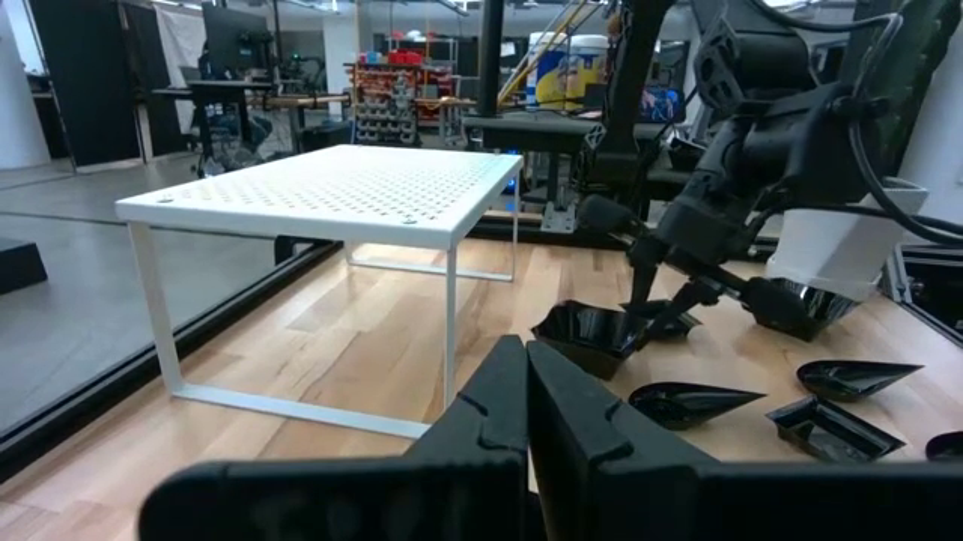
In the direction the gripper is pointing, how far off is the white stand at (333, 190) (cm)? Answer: 27.2cm
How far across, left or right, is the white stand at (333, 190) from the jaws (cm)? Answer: Left by 12.7cm
